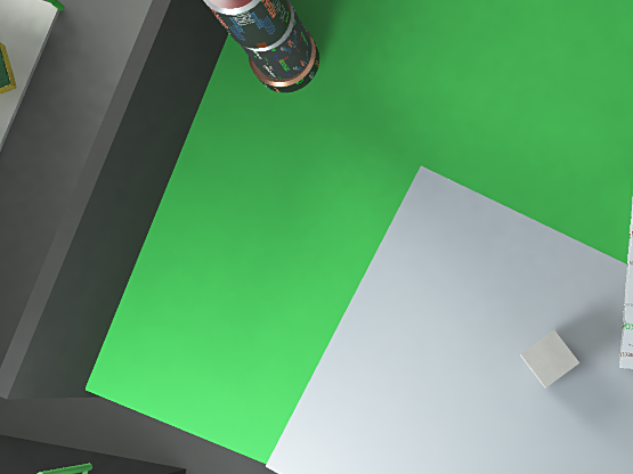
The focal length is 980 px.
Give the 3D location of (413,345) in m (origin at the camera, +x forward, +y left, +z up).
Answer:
(1.158, -0.115, -0.130)

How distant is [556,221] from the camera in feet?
3.77

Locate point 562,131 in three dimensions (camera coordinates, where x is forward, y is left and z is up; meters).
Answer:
(1.163, -0.297, 0.128)

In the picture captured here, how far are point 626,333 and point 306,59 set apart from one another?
0.50 meters

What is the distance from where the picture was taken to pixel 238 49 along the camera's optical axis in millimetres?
1258

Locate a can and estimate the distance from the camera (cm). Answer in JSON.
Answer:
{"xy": [253, 15], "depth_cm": 100.7}

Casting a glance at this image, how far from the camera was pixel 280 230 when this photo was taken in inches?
47.68

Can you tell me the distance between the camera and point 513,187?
1.16 metres

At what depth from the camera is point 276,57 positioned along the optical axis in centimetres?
112.6

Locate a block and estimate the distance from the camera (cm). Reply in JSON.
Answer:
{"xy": [549, 358], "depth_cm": 108.0}

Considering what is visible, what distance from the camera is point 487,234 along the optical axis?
45.72 inches

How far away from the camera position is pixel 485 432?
1127 mm

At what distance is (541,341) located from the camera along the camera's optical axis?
1.08 metres
